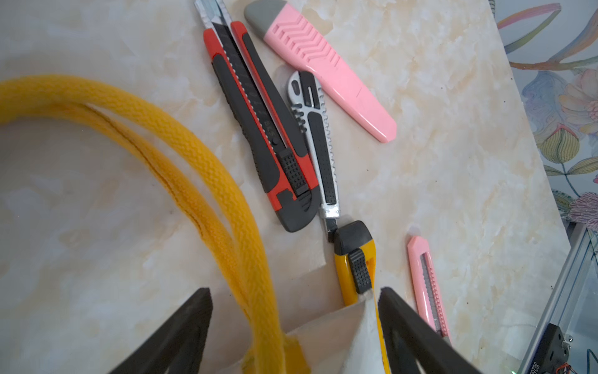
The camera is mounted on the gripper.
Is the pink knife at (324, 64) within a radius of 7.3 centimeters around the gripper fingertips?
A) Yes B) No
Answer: B
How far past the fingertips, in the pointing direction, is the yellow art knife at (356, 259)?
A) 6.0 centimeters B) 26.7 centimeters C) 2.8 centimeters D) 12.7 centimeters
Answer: A
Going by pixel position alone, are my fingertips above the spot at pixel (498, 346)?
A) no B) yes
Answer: B
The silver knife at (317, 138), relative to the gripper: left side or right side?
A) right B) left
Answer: A
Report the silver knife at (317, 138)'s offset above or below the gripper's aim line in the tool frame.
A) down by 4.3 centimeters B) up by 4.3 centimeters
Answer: B
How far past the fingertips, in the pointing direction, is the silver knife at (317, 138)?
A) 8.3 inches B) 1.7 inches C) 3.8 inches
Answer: C
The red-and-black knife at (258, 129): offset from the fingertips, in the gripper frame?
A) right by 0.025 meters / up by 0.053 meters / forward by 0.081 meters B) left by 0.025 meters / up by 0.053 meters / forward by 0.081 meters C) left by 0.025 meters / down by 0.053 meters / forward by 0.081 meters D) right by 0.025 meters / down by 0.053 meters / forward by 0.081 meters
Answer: B
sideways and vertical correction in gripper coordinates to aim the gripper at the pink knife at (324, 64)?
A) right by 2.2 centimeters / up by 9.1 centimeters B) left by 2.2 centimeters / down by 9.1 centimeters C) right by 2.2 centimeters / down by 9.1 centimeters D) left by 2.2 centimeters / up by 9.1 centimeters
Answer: A
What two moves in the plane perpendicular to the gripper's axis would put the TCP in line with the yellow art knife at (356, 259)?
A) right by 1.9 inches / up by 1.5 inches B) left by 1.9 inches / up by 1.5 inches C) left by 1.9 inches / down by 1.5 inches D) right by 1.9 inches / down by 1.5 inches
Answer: D
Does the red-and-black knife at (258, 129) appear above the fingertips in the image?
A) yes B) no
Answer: A
